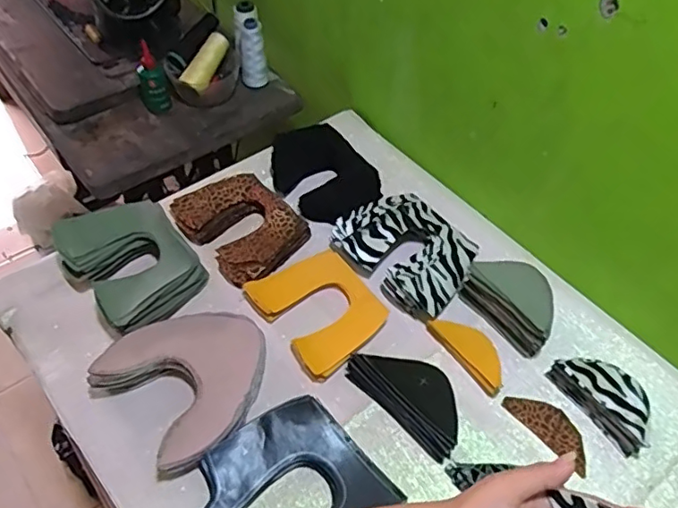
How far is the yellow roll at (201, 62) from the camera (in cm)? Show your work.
Edge pixels: (226, 37), (189, 87)
True size ~ 10.3 cm
Apparent size = sqrt((226 - 189)**2 + (87 - 37)**2) = 62 px
Focal length ~ 580 px
Depth = focal length * true size / apparent size = 580 * 10.3 / 62 = 96.4 cm
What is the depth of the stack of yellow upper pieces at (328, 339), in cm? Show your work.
Edge pixels: (248, 282), (327, 378)
True size ~ 15.3 cm
Apparent size = sqrt((327 - 248)**2 + (378 - 282)**2) = 124 px
Depth = focal length * true size / apparent size = 580 * 15.3 / 124 = 71.6 cm
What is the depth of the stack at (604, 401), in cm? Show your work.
Edge pixels: (558, 359), (647, 447)
True size ~ 13.7 cm
Apparent size = sqrt((647 - 558)**2 + (447 - 359)**2) = 125 px
Depth = focal length * true size / apparent size = 580 * 13.7 / 125 = 63.6 cm
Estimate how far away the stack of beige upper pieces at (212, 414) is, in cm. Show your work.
Edge pixels: (248, 318), (159, 479)
True size ~ 20.5 cm
Apparent size = sqrt((248 - 159)**2 + (479 - 318)**2) = 184 px
Depth = focal length * true size / apparent size = 580 * 20.5 / 184 = 64.6 cm
